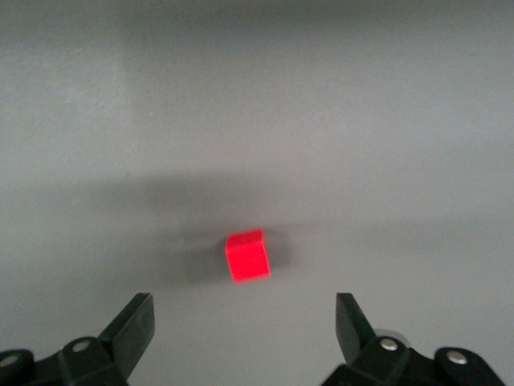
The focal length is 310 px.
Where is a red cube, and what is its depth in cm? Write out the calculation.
Pixel: (247, 256)
Endpoints: (242, 232), (251, 280)
Span in the image = √((251 - 242)² + (280 - 232)²) = 49 px
Actual span ≈ 4.6 cm
Depth = focal length · actual span / span in the image = 310 · 4.6 / 49 = 29.1 cm
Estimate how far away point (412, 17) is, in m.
0.266
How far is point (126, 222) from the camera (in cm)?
30.0
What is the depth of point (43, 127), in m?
0.278
